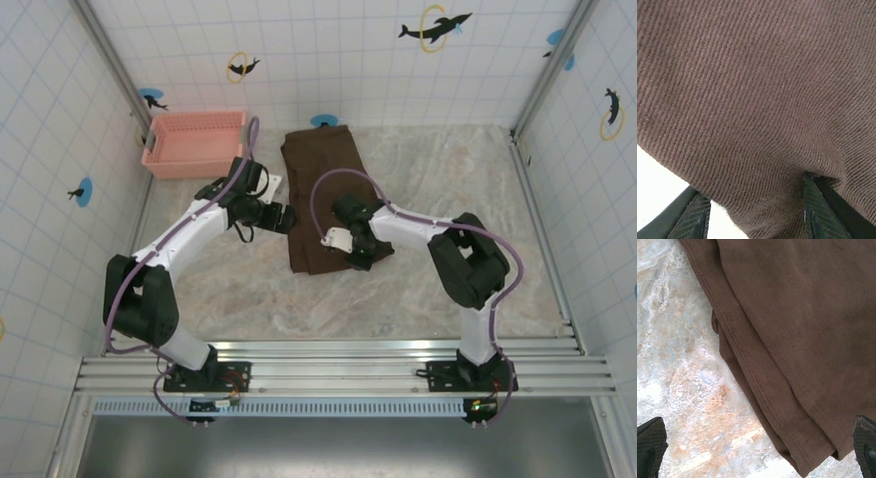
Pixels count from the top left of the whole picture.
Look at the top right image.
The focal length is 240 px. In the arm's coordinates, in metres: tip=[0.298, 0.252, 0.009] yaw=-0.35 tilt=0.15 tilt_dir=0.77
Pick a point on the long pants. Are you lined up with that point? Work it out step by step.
Long pants: pixel (756, 63)
Where the gripper would land: (757, 186)
Gap right in the picture ~ -0.001 m
Gap up in the picture ~ 0.050 m
Picture right, in the arm's axes = (cos(yaw), sin(yaw)) = (cos(-0.35), sin(-0.35)) = (0.939, -0.343)
Picture up, in the arm's axes = (-sin(yaw), cos(yaw)) = (0.343, 0.939)
Move = gap right * picture right + gap up * picture up = -0.001 * (0.939, -0.343) + 0.050 * (0.343, 0.939) = (0.016, 0.047) m
New position = tip + move = (0.298, 0.252) + (0.016, 0.047) = (0.314, 0.299) m
Distance to move = sqrt(0.016**2 + 0.047**2) = 0.050 m
Lined up (within 0.02 m)? 0.050 >= 0.02, so no
